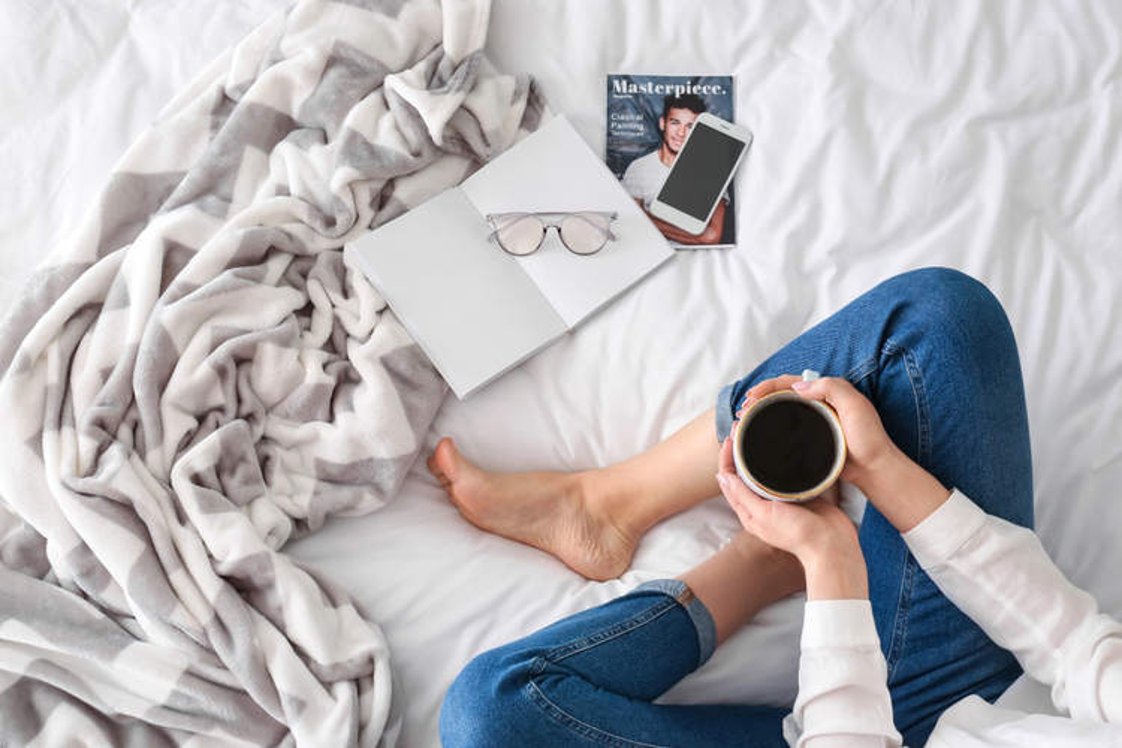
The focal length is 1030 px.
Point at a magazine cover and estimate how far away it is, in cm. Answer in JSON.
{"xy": [660, 139], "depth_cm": 125.3}
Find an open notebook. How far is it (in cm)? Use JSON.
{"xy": [497, 284], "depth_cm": 118.7}
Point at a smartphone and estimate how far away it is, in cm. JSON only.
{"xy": [700, 172], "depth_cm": 122.7}
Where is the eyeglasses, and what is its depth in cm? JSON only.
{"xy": [539, 223], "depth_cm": 119.6}
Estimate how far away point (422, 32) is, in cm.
121.7
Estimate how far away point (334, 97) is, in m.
1.18
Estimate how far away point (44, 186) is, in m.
1.21
